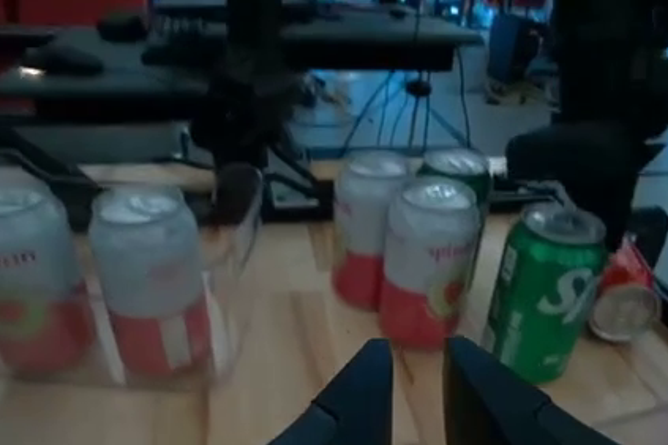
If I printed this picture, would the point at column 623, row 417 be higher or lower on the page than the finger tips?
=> In the picture, the point at column 623, row 417 appears lower than the finger tips.
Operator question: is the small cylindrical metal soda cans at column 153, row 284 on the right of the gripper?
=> Nope.
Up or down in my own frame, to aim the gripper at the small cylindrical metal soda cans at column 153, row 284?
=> To aim directly at the small cylindrical metal soda cans at column 153, row 284, the end effector must shift, in its own frame, down.
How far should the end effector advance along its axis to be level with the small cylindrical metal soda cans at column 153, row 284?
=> The small cylindrical metal soda cans at column 153, row 284: 19.6 centimeters.
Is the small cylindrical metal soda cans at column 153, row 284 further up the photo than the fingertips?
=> Yep.
